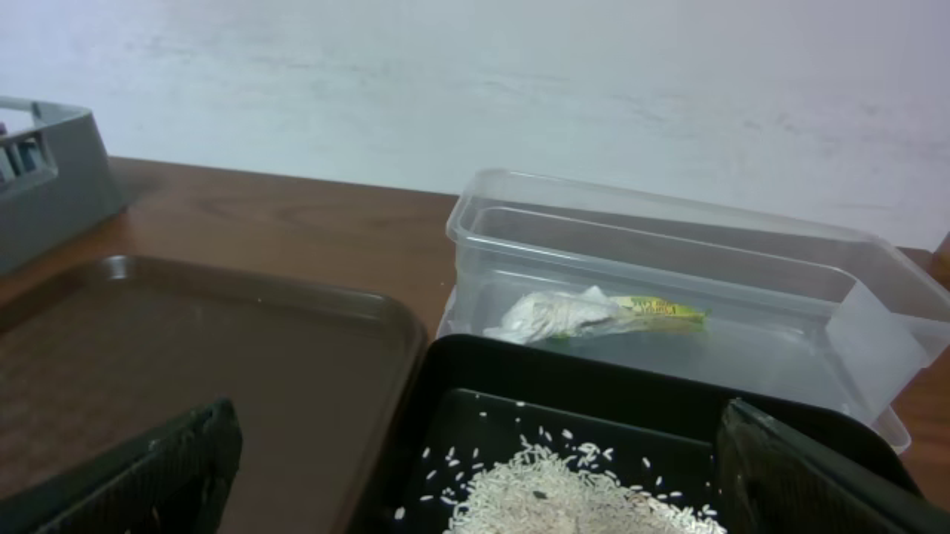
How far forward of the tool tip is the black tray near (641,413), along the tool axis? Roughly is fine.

169 millimeters along the approach axis.

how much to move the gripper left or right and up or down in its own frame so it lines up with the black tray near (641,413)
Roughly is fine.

To line the gripper up with the black tray near (641,413) in its own frame, it should move 108 millimeters to the right and 143 millimeters down.

